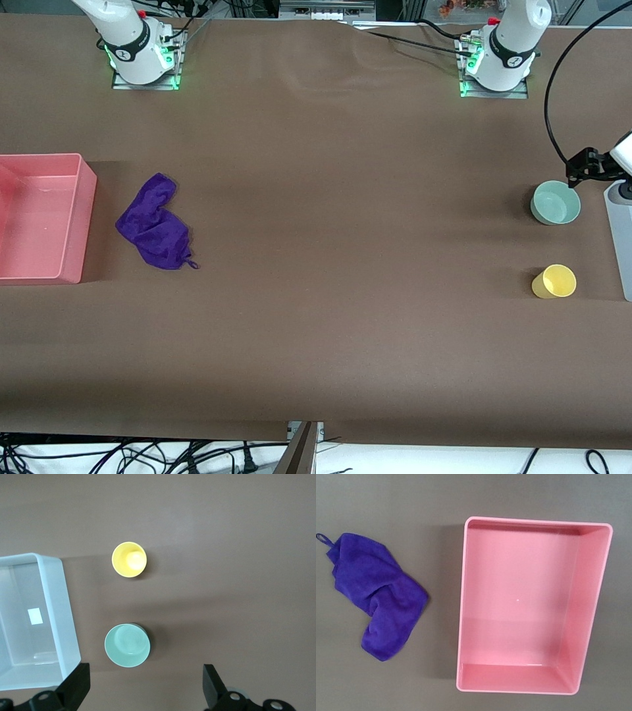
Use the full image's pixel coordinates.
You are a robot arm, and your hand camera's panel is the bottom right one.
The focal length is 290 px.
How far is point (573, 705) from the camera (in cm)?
69.5
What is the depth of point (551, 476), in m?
0.528
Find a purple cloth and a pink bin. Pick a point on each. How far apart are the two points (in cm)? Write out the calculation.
Purple cloth: pixel (380, 594), depth ≈ 57.7 cm
Pink bin: pixel (469, 604), depth ≈ 60.8 cm
Gap in the image plane ≈ 18.1 cm
Depth gap = 60.8 - 57.7 = 3.1 cm
Total distance = √(gap in the image plane² + depth gap²) = √(18.1² + 3.1²) = 18.4 cm
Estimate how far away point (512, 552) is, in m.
0.571
